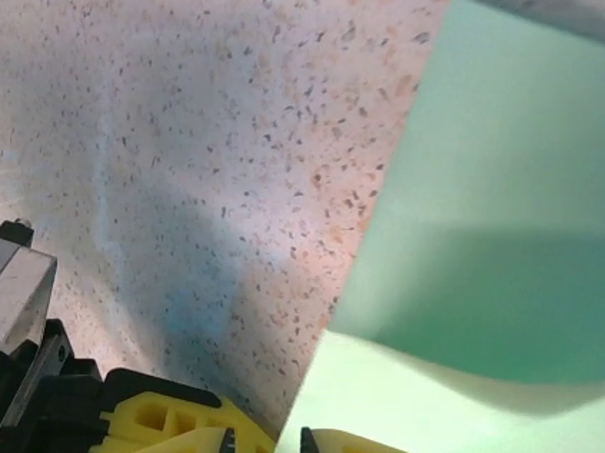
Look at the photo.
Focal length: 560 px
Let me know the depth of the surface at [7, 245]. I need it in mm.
That's 138 millimetres.

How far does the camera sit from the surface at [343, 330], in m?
The camera is 0.161 metres from the surface at [343, 330].

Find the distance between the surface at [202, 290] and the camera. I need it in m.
Its depth is about 0.212 metres.

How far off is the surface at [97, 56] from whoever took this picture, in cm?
About 24.2 centimetres.

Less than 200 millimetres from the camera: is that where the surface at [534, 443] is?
yes

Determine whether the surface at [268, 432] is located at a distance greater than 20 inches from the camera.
no

